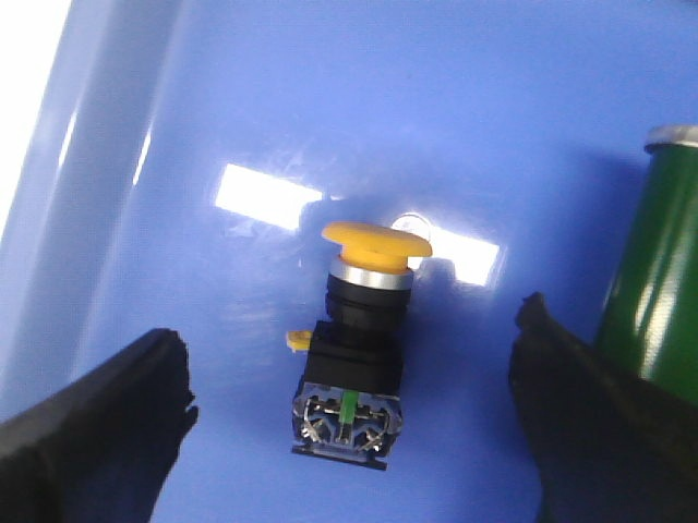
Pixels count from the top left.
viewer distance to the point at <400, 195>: 0.197 m
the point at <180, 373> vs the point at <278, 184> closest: the point at <180, 373>
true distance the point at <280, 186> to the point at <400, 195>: 0.044 m
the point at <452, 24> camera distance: 0.195 m
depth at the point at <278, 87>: 0.198 m
